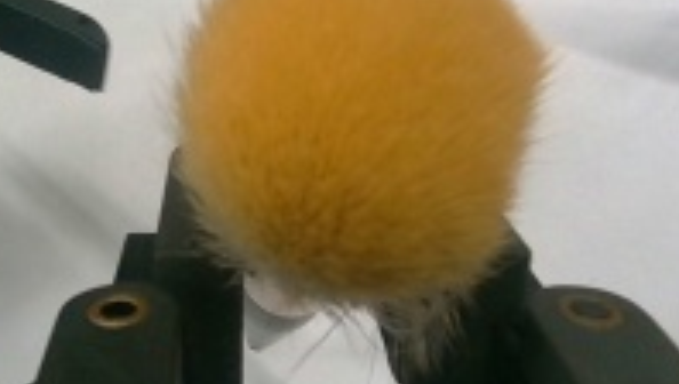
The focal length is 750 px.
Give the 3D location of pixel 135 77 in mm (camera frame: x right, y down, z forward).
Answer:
(-98, -55, 346)

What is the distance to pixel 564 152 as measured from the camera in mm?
252

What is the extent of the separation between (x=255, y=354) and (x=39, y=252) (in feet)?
0.380

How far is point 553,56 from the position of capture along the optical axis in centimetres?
27.6

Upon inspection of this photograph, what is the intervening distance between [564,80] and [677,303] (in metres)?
0.088

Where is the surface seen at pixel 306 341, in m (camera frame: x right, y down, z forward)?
(-0.011, 0.047, 0.240)

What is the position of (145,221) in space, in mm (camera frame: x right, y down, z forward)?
(-78, 12, 291)

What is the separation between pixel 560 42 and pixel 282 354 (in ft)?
0.487

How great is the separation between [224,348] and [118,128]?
26.9cm

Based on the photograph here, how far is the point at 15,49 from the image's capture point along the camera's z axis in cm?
22.7

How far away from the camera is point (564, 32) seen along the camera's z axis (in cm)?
28.1

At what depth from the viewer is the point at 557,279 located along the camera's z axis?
0.229 metres

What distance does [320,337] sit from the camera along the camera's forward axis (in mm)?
240

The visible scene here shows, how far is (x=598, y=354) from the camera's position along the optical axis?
70 mm

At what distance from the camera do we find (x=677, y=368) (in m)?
0.069

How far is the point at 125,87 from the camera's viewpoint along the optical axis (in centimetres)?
34.4
